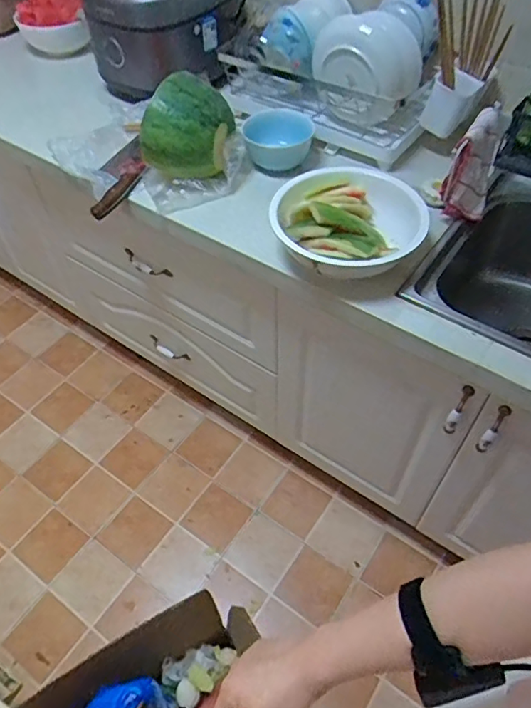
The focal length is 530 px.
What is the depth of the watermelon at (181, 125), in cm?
96.3
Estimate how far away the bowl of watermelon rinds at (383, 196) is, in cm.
84.7
